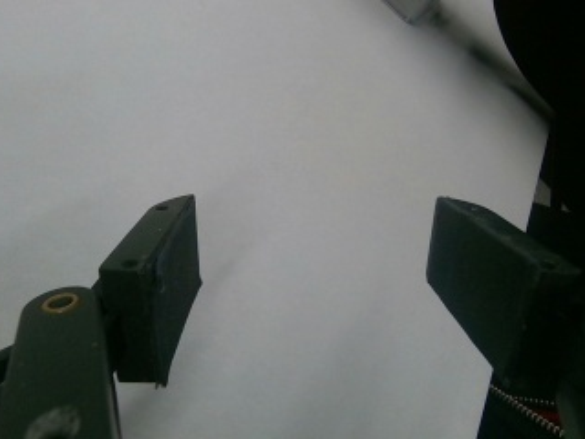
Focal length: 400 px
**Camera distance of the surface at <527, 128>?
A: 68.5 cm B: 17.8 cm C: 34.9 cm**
C

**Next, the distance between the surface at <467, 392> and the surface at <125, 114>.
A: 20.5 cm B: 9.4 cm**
A

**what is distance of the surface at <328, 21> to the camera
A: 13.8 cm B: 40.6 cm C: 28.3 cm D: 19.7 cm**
C

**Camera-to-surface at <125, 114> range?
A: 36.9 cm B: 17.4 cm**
B

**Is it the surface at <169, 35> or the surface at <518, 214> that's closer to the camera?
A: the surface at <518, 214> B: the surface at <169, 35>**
B

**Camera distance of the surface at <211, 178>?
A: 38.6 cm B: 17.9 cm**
B

